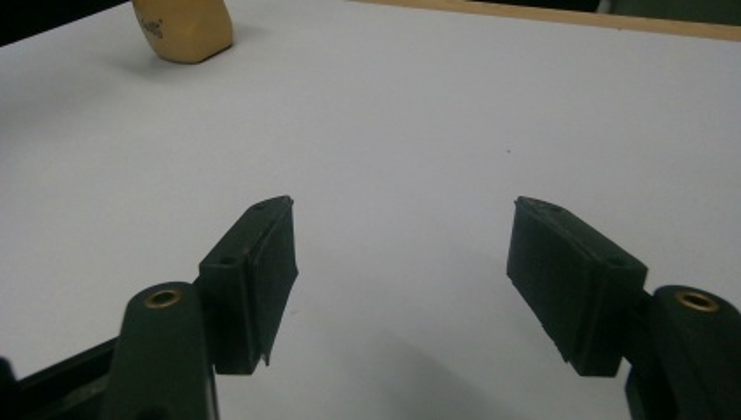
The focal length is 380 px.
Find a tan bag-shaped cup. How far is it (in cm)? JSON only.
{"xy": [186, 25], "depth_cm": 32.4}
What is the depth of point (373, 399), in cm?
12.3
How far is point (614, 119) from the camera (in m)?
0.21
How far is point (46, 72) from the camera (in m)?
0.36
